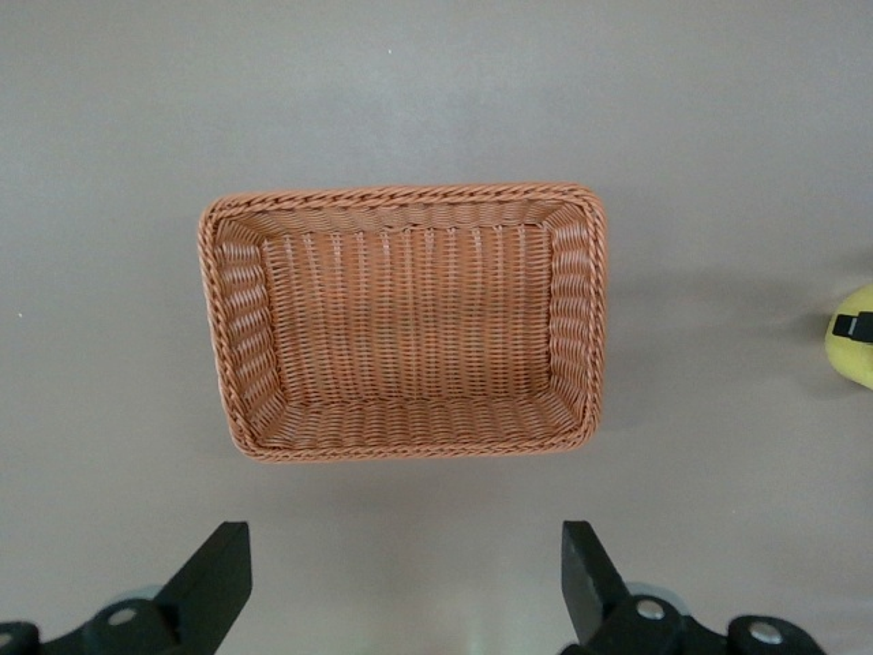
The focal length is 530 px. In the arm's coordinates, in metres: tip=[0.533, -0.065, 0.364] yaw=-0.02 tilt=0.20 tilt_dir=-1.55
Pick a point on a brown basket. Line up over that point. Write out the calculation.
Brown basket: pixel (217, 329)
Where the gripper would land: (425, 292)
Error right in the picture ≈ -0.179 m
Error up in the picture ≈ -0.015 m
Picture right, in the arm's axes = (cos(yaw), sin(yaw)) = (cos(-0.02), sin(-0.02)) = (1.000, -0.020)
Picture up, in the arm's axes = (-sin(yaw), cos(yaw)) = (0.020, 1.000)
Move = error right · picture right + error up · picture up = -0.179 · (1.000, -0.020) + (-0.015) · (0.020, 1.000) = (-0.179, -0.011) m
Goal = tip + move = (0.533, -0.065) + (-0.179, -0.011) = (0.354, -0.076) m
Distance to move = √((-0.179)² + (-0.011)²) = 0.179 m
Lined up to begin with (within 0.02 m)? 0.179 ≥ 0.02, so no
